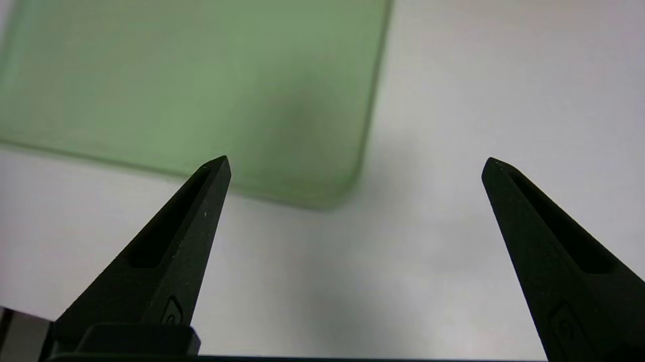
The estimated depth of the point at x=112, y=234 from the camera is 29.2 cm.
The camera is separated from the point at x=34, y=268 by 29.4 cm.
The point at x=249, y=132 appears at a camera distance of 29.0 cm.
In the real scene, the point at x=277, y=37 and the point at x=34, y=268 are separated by 30.0 cm, point to point.
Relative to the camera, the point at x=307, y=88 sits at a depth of 29.1 cm.
